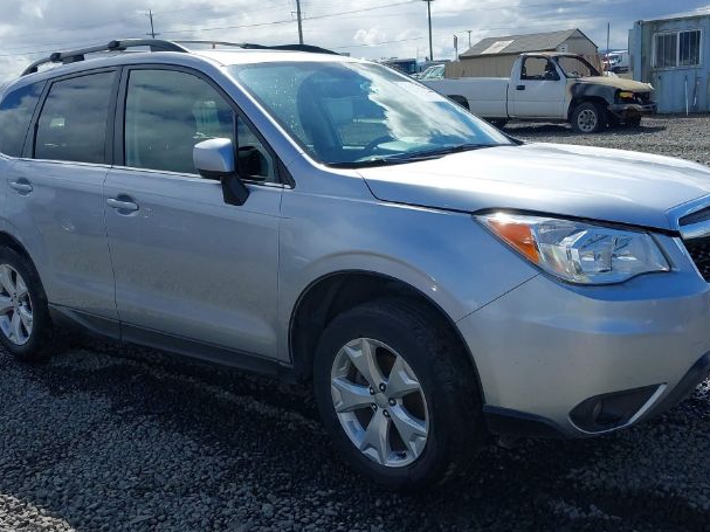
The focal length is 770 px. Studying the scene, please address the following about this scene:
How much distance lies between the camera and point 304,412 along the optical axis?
4.02 metres

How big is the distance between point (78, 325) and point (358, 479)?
2.07m

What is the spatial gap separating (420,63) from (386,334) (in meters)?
46.3

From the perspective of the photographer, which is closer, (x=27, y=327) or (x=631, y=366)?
(x=631, y=366)

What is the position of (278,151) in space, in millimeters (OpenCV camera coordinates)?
(-334, -503, 3390)

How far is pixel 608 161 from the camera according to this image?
3.54 meters

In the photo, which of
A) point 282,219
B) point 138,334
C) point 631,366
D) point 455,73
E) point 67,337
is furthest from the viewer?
point 455,73

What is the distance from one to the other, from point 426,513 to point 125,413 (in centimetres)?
189

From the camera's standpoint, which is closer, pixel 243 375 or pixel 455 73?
pixel 243 375

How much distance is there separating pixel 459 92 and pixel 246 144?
16632 mm

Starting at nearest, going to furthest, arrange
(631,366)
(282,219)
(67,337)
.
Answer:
1. (631,366)
2. (282,219)
3. (67,337)

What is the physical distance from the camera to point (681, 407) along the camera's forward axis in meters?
3.80

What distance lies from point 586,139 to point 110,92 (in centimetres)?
1392

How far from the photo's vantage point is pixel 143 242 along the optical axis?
3878mm

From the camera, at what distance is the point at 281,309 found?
132 inches

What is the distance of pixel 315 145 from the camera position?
11.3 ft

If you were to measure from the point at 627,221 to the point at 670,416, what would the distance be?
1.39 meters

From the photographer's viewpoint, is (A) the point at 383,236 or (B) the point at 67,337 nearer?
(A) the point at 383,236

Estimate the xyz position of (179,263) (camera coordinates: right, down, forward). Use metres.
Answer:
(-0.85, -0.01, 3.72)

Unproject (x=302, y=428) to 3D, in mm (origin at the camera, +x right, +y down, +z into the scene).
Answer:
(-262, 807, 3831)

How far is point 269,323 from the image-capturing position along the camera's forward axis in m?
3.43

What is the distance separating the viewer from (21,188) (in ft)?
15.2

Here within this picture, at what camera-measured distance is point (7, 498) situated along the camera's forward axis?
3.32 meters
